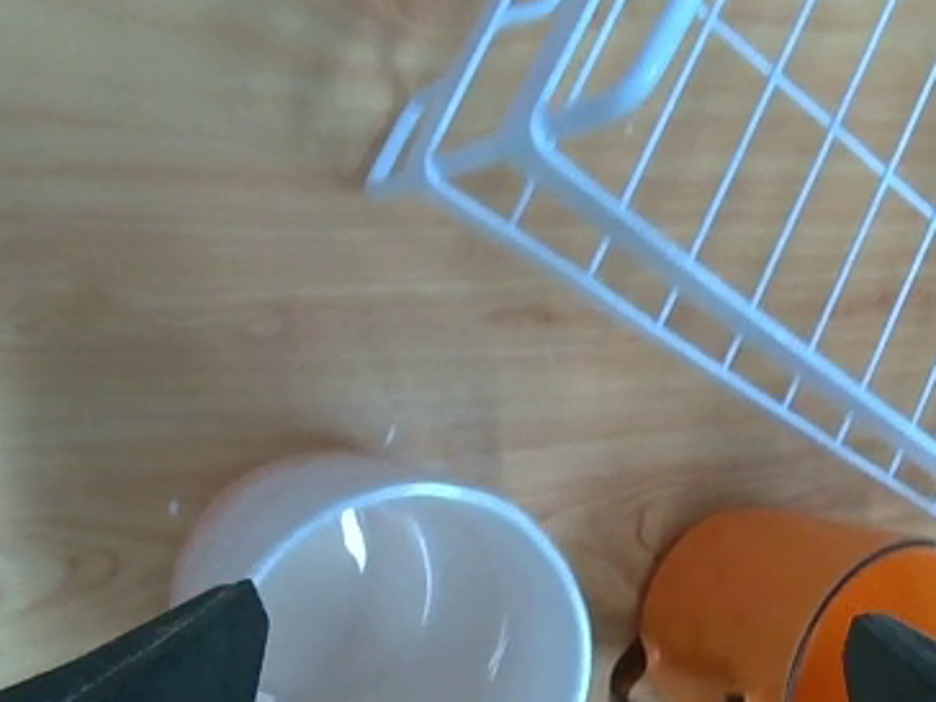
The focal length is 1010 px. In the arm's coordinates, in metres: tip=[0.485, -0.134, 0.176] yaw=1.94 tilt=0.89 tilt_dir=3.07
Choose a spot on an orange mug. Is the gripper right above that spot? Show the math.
Orange mug: at (754, 600)
Spot straight below the gripper: (304, 508)
Offset right in the image ≈ 0.120 m
Offset up in the image ≈ -0.026 m
Image right, in the arm's axes = (cos(yaw), sin(yaw)) = (cos(1.94), sin(1.94)) = (-0.361, 0.933)
Image up, in the arm's axes = (-sin(yaw), cos(yaw)) = (-0.933, -0.361)
Move = offset right × image right + offset up × image up = 0.120 × (-0.361, 0.933) + (-0.026) × (-0.933, -0.361) = (-0.019, 0.121) m
New position = tip + move = (0.485, -0.134) + (-0.019, 0.121) = (0.466, -0.013) m
Distance to move = √((-0.019)² + 0.121²) = 0.122 m
Lined up (within 0.02 m)? 0.122 ≥ 0.02, so no
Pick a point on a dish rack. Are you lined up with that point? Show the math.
Dish rack: at (903, 145)
Spot straight below the gripper: (304, 508)
Offset right in the image ≈ 0.222 m
Offset up in the image ≈ 0.130 m
Image right, in the arm's axes = (cos(yaw), sin(yaw)) = (cos(1.94), sin(1.94)) = (-0.361, 0.933)
Image up, in the arm's axes = (-sin(yaw), cos(yaw)) = (-0.933, -0.361)
Move = offset right × image right + offset up × image up = 0.222 × (-0.361, 0.933) + 0.130 × (-0.933, -0.361) = (-0.201, 0.160) m
New position = tip + move = (0.485, -0.134) + (-0.201, 0.160) = (0.284, 0.026) m
Distance to move = √((-0.201)² + 0.160²) = 0.257 m
Lined up (within 0.02 m)? 0.257 ≥ 0.02, so no
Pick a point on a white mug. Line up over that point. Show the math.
White mug: at (428, 646)
Spot straight below the gripper: (304, 508)
Offset right in the image ≈ 0.037 m
Offset up in the image ≈ -0.044 m
Image right, in the arm's axes = (cos(yaw), sin(yaw)) = (cos(1.94), sin(1.94)) = (-0.361, 0.933)
Image up, in the arm's axes = (-sin(yaw), cos(yaw)) = (-0.933, -0.361)
Move = offset right × image right + offset up × image up = 0.037 × (-0.361, 0.933) + (-0.044) × (-0.933, -0.361) = (0.028, 0.050) m
New position = tip + move = (0.485, -0.134) + (0.028, 0.050) = (0.513, -0.084) m
Distance to move = √(0.028² + 0.050²) = 0.057 m
Lined up already (within 0.02 m)? 0.057 ≥ 0.02, so no
